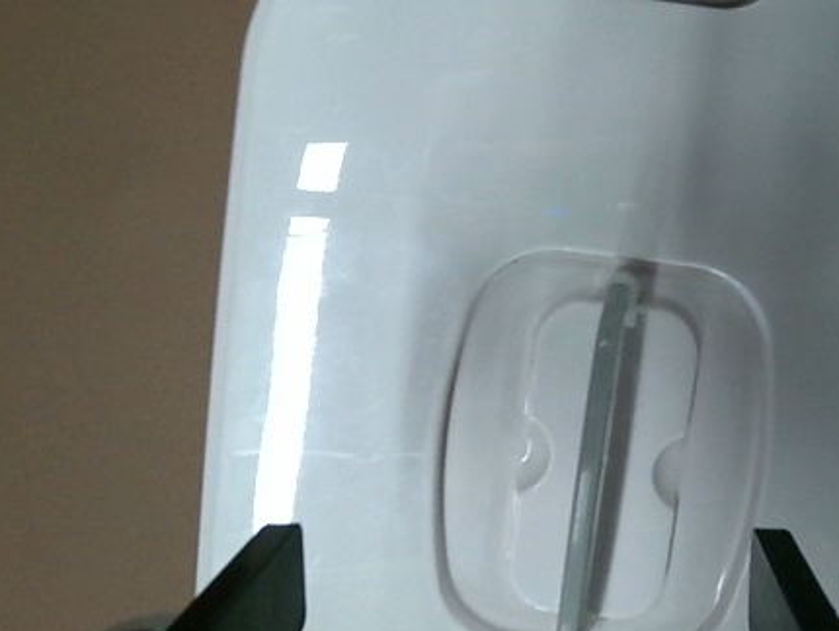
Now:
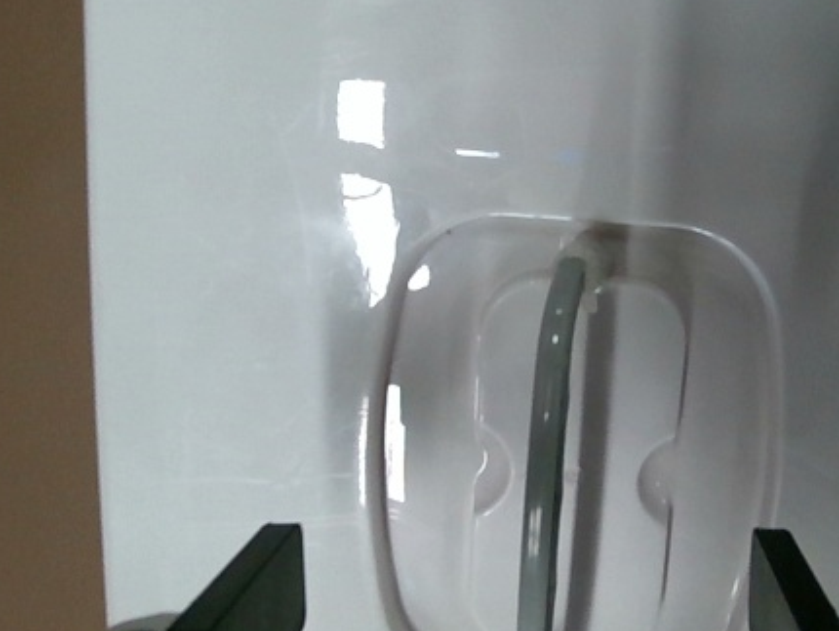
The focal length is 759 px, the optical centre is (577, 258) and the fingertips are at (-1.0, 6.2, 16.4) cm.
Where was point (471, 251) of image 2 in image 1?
[531, 276]
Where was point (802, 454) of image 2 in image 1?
[786, 458]
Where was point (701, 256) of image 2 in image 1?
[713, 291]
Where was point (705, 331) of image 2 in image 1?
[712, 350]
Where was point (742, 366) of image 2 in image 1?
[741, 381]
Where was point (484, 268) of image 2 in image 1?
[541, 291]
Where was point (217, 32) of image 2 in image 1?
[349, 94]
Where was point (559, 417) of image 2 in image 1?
[604, 420]
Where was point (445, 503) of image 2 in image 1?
[493, 482]
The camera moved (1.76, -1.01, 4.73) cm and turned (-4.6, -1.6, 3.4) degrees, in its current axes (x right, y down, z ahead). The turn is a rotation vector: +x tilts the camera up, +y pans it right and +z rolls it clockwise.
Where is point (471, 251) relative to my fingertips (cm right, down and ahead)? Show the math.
In image 1: (531, 276)
Lens distortion: small
With the camera's turn undone = (531, 276) rotated by (4.6, 1.6, -3.4) degrees = (552, 217)
Shift in x = 552 - 471 = 81 px
Pixels from centre = 552 - 577 = -25 px
Depth = (focal length · move right - pixels from centre · move ahead) / shift = (759 · 1.76 - (-25) · 4.73) / 81 = (1335.84 - (-118.25)) / 81 = 1454.09 / 81 = 18.0 cm
Right of the camera = (x - centre x) · depth / focal length = (471 - 577) · 18.0 / 759 = -2.5 cm
Down from the camera = (y - centre y) · depth / focal length = (251 - 258) · 18.0 / 759 = -0.2 cm
From the fingertips = (right, down, depth) - fingertips = (-2.5, -0.2, 18.0) - (-1.0, 6.2, 16.4) = (-1.5, -6.4, 1.6) cm
Between the fingers? no
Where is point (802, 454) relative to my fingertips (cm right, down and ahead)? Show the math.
In image 1: (786, 458)
Lens distortion: small
With the camera's turn undone = (786, 458) rotated by (4.6, 1.6, -3.4) degrees = (815, 382)
Shift in y = 382 - 454 = -72 px
Pixels from centre = 382 - 258 = 124 px
Depth = (focal length · move down - pixels from centre · move ahead) / shift = (759 · (-1.01) - 124 · 4.73) / (-72) = (-766.59 - 586.52) / (-72) = -1353.11 / (-72) = 18.8 cm
Right of the camera = (x - centre x) · depth / focal length = (802 - 577) · 18.8 / 759 = 5.6 cm
Down from the camera = (y - centre y) · depth / focal length = (454 - 258) · 18.8 / 759 = 4.9 cm
From the fingertips = (right, down, depth) - fingertips = (5.6, 4.9, 18.8) - (-1.0, 6.2, 16.4) = (6.6, -1.3, 2.4) cm
Between the fingers? no
